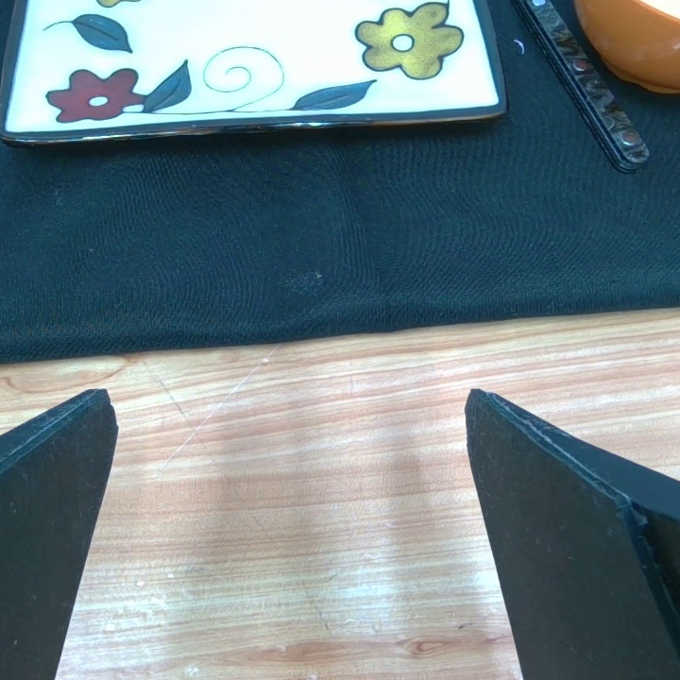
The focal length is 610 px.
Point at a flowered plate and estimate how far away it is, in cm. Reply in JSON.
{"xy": [125, 67], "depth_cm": 27.3}
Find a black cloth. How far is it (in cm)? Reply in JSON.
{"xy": [272, 237], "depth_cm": 23.6}
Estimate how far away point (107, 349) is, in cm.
22.4
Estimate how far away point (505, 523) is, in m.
0.122
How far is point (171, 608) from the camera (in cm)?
19.1
